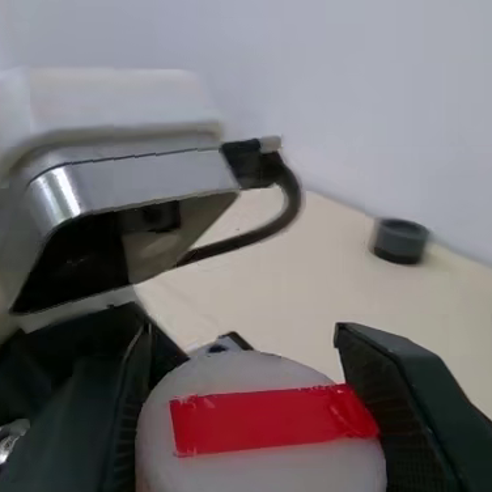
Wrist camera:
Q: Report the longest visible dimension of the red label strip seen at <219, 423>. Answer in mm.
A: 30
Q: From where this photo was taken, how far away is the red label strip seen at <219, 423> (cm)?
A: 7.7
